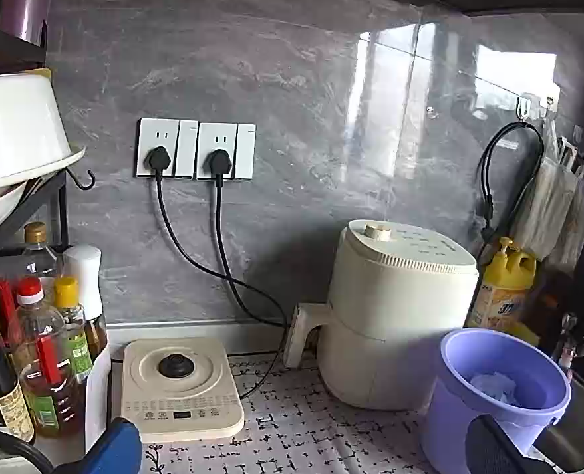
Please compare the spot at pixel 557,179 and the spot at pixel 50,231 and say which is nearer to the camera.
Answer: That's the spot at pixel 50,231.
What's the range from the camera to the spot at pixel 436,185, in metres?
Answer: Roughly 0.762 m from the viewpoint.
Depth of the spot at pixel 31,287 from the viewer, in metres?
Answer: The spot at pixel 31,287 sits about 0.405 m away.
